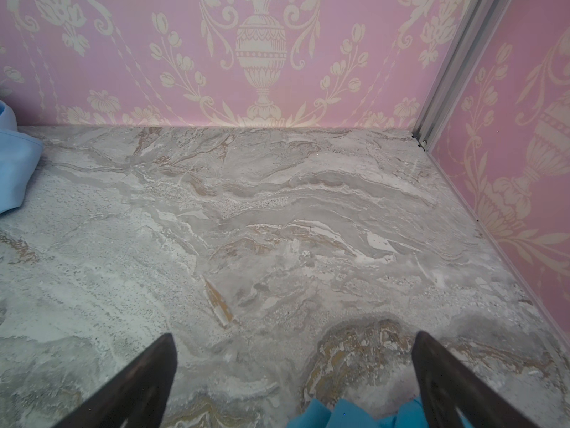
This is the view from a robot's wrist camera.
Depth to pixel x=373, y=64, please.
=> Looks like 398 millimetres.
From the viewpoint of this shot, is pixel x=482, y=198 under 200 millimetres away?
=> no
Which is nearer to us in this shot, pixel x=148, y=123 or pixel x=32, y=276?
=> That's pixel x=32, y=276.
How far are pixel x=153, y=133 and pixel x=373, y=64 from each other?
=> Roughly 389 millimetres.
For pixel x=153, y=133 and pixel x=185, y=345, how much farther from the camera is the first?
=> Pixel x=153, y=133 is farther by 202 millimetres.
I want to know how far pixel x=185, y=345 is from pixel x=148, y=123.
=> About 396 millimetres.
camera to pixel x=87, y=309 distance pls
=> It's roughly 225 millimetres from the lens.
